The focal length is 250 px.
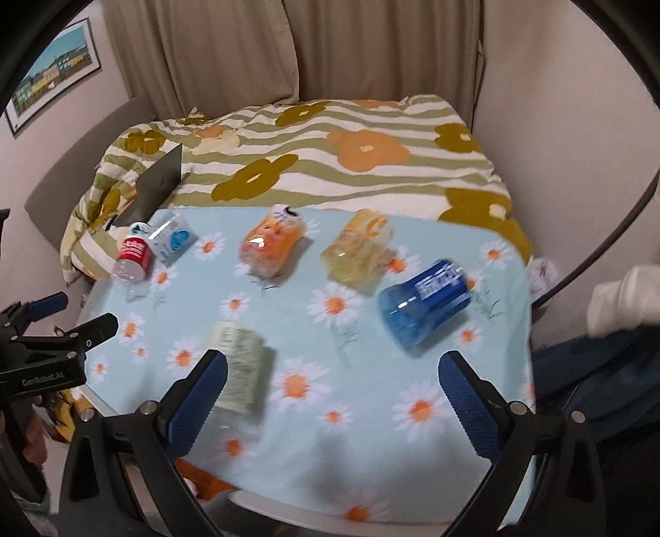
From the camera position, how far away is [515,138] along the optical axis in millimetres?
677

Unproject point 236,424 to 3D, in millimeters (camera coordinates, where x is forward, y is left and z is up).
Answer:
(228, 101, -154)

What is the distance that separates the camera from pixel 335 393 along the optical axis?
0.796ft

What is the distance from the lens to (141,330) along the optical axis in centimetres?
29.8

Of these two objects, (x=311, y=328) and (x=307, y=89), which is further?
(x=307, y=89)

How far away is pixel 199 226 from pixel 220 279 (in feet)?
0.458

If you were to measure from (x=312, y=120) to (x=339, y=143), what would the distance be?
231 mm

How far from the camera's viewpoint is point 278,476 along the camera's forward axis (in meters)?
0.196

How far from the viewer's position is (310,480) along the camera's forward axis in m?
0.193

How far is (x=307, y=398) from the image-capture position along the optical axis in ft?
0.792

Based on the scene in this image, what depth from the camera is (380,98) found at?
3.809 feet

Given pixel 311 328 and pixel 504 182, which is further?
pixel 504 182

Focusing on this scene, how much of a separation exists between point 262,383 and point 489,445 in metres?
0.238

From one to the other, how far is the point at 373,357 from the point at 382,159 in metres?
0.696

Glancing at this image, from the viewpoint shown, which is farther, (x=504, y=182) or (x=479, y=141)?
(x=479, y=141)

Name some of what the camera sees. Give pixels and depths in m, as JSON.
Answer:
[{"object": "blue cup", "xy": [425, 305], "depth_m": 0.222}, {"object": "green-and-white cup", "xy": [241, 367], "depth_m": 0.218}]

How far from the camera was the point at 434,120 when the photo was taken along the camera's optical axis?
0.872 metres

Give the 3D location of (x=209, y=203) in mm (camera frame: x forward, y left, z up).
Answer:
(726, 392, 253)
